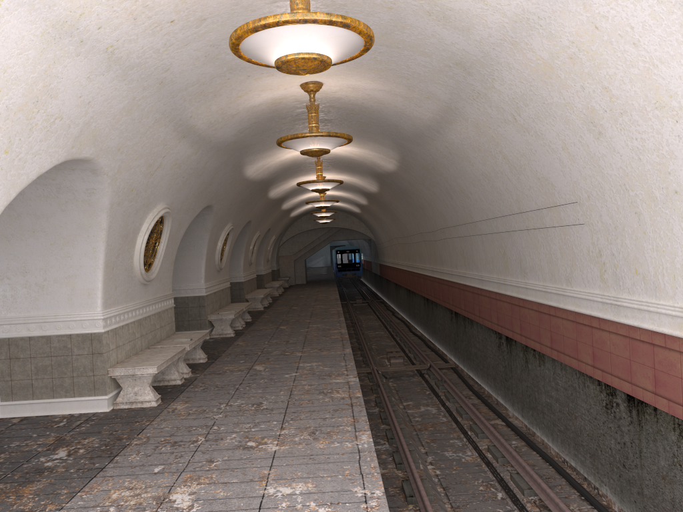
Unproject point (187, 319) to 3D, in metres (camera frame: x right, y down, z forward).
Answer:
(-3.44, 1.41, 13.25)

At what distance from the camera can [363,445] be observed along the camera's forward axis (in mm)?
5460

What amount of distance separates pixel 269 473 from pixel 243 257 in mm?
14667

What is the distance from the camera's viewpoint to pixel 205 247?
13.1m

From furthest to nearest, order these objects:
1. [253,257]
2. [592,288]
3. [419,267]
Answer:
[253,257] → [419,267] → [592,288]

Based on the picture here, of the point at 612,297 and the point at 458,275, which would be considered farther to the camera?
the point at 458,275

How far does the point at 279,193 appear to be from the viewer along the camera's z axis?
58.8ft

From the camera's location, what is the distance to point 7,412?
23.7 ft

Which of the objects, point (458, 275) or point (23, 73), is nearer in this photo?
point (23, 73)

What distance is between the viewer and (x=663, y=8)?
135 inches

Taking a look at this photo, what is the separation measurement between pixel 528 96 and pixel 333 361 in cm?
555

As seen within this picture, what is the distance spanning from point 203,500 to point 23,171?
299 cm

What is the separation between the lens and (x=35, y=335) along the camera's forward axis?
721 centimetres

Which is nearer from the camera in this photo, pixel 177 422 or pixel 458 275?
pixel 177 422

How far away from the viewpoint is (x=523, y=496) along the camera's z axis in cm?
654

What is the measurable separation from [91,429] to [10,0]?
4617mm

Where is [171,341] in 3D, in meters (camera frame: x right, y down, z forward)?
(-2.75, 1.37, 9.53)

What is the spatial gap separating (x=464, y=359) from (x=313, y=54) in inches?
404

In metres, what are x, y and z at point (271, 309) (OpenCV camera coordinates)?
(-2.33, 1.76, 19.58)

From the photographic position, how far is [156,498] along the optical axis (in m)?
4.51

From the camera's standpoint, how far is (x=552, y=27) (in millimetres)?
4369

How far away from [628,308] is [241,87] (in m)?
4.93

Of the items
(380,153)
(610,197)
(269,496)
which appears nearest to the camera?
(269,496)
